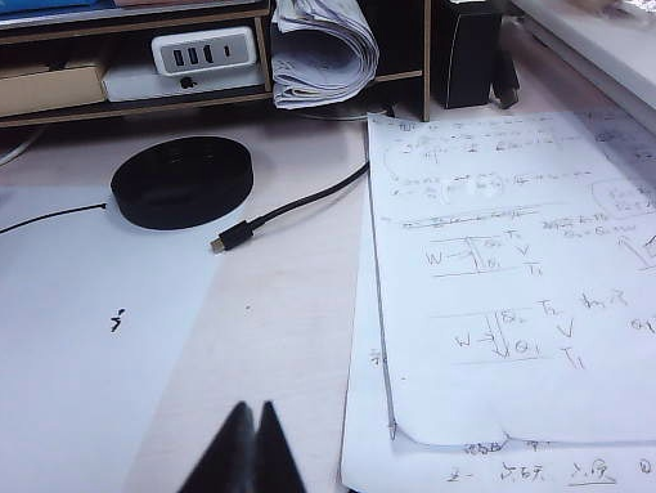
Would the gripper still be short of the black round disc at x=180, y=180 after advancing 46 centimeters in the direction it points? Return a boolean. false
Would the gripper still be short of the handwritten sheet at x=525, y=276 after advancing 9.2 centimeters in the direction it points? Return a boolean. true
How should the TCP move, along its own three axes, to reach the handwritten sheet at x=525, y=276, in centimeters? right: 11.9 centimeters, then down: 12.6 centimeters, then forward: 18.2 centimeters
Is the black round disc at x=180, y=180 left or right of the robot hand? left
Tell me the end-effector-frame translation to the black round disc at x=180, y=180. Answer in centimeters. left: 9.5 centimeters, then down: 14.2 centimeters, then forward: 30.3 centimeters
